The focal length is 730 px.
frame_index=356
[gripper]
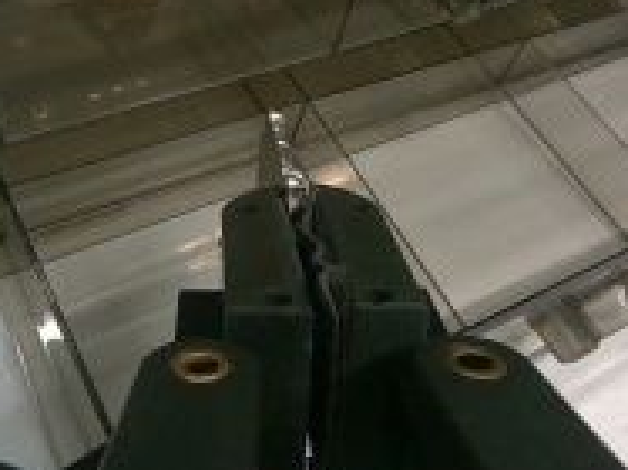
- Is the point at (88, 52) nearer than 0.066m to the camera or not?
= No
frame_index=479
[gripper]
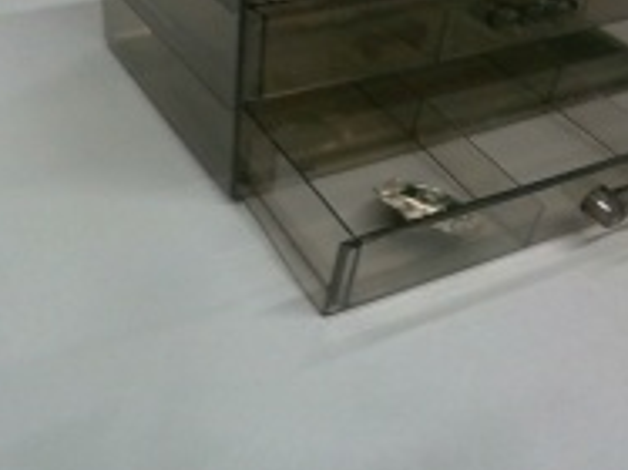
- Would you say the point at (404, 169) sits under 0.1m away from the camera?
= No
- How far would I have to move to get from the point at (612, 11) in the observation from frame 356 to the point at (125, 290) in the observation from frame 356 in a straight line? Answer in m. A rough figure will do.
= 0.16
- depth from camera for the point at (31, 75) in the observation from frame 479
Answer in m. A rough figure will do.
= 0.30
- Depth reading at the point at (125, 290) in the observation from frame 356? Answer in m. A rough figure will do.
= 0.15
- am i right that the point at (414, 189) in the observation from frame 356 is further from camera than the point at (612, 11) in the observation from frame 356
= No
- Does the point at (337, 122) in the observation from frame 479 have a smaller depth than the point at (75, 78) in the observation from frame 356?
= No
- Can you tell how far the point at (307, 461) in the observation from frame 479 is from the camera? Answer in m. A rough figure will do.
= 0.18
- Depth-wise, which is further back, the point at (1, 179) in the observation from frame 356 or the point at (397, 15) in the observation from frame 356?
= point at (397, 15) in the observation from frame 356
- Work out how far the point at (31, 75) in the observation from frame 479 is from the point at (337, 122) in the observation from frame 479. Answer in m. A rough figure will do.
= 0.14
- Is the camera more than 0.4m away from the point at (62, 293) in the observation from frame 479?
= No
